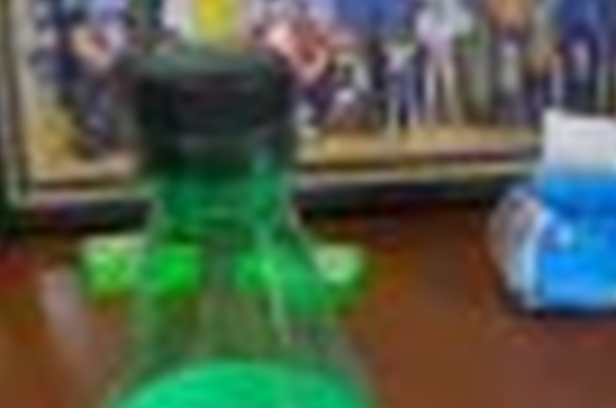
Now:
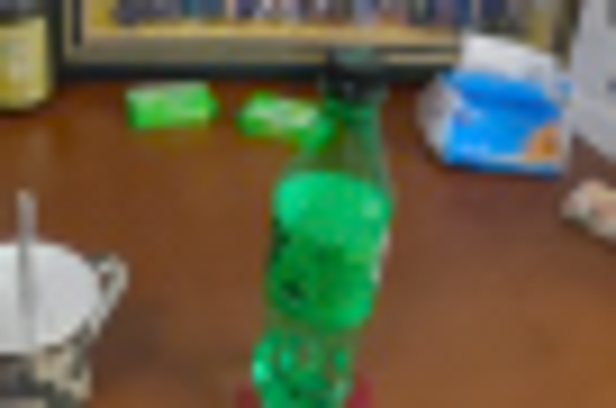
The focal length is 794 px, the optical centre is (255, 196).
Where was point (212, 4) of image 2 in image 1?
hidden
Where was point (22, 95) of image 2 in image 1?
out of view
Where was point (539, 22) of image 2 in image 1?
out of view
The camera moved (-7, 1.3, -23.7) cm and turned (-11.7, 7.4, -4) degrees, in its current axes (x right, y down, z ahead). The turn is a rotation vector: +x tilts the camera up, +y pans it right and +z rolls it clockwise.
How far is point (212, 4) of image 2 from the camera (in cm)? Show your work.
Match in image 1: hidden, so can't triangulate
Depth by eye ≈ 81.6 cm
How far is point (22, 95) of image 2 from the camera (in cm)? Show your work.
Match in image 1: out of view, so can't triangulate
Depth by eye ≈ 75.6 cm
